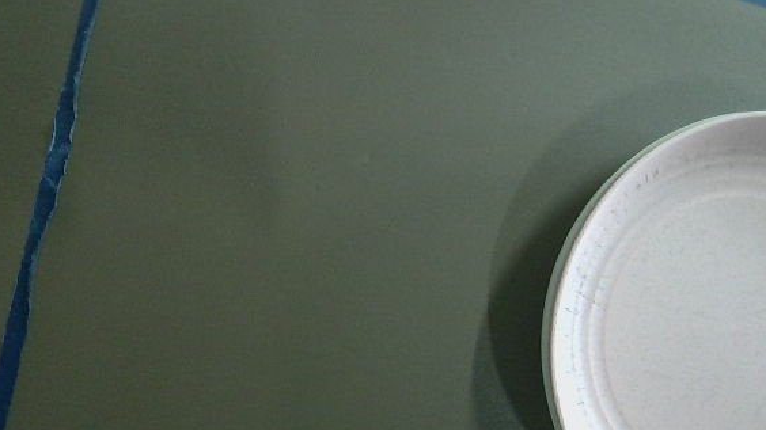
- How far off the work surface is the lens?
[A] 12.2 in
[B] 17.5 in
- [A] 12.2 in
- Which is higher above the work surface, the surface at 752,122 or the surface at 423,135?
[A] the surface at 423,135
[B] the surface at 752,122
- [B] the surface at 752,122
